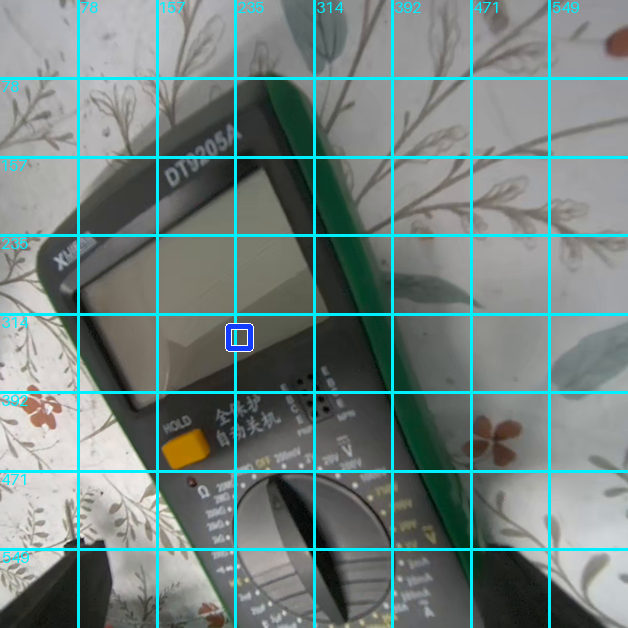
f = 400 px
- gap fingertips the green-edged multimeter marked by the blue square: 2.1 inches.
